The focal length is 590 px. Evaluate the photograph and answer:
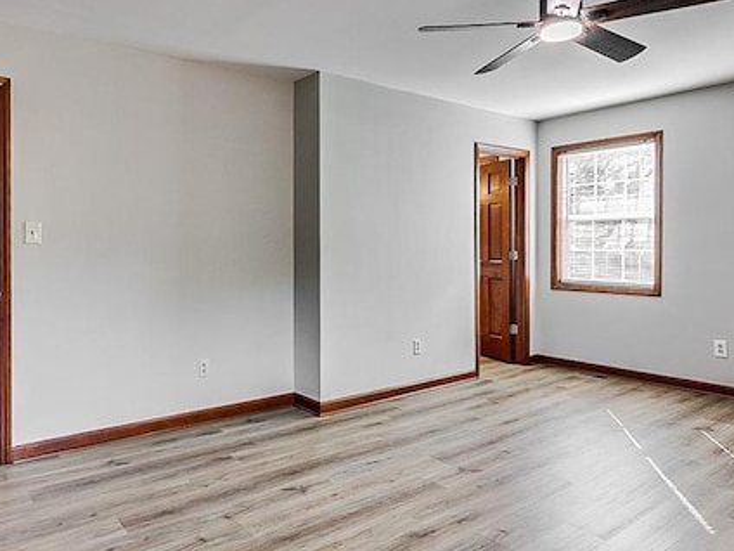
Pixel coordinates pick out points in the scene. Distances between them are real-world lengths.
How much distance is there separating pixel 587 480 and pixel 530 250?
134 inches

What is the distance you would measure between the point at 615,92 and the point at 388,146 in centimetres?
194

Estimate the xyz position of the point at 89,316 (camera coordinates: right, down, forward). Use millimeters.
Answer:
(-1694, 249, 3476)

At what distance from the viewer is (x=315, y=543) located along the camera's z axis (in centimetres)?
234

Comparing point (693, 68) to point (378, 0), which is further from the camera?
point (693, 68)

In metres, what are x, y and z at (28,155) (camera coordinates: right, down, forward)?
(-1.91, -0.68, 3.26)

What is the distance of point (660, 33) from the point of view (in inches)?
145

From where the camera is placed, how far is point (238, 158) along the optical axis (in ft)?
13.7

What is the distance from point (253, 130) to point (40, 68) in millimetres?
1406

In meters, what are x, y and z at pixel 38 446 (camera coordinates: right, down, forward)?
(-1.91, 0.99, 3.26)

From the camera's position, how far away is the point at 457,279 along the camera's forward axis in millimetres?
5391

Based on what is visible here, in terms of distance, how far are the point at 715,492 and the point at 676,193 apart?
116 inches

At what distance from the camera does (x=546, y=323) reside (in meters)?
6.16

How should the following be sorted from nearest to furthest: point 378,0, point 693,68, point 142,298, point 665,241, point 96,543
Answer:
point 96,543
point 378,0
point 142,298
point 693,68
point 665,241

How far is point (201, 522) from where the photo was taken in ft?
8.18

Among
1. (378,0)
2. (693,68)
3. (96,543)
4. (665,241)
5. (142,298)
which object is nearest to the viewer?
(96,543)

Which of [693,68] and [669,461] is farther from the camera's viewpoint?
[693,68]

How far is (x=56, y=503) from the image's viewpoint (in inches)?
104

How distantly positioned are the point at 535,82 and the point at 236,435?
3411 millimetres

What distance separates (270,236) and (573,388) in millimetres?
2881

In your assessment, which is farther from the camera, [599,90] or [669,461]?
[599,90]

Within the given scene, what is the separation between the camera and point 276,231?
14.4 ft

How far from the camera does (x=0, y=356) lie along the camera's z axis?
3155 millimetres
